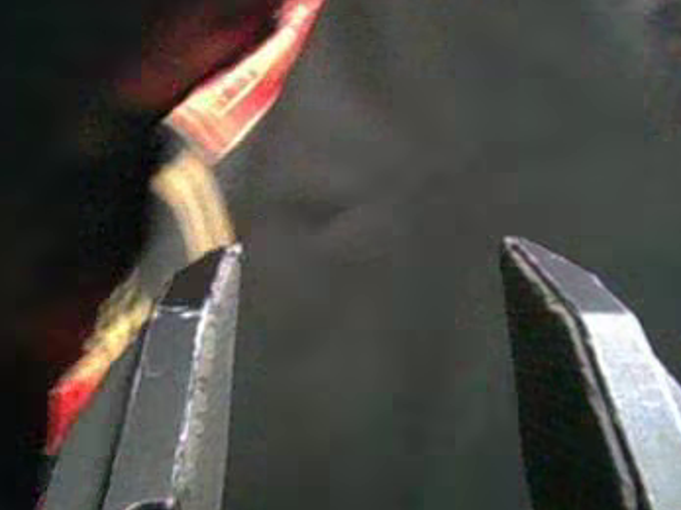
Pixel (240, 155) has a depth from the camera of 204 mm.
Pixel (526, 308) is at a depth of 101 mm.
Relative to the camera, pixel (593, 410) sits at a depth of 80 mm.
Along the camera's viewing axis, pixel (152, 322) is 87 mm out.
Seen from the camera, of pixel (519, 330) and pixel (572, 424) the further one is pixel (519, 330).
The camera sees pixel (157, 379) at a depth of 80 mm.
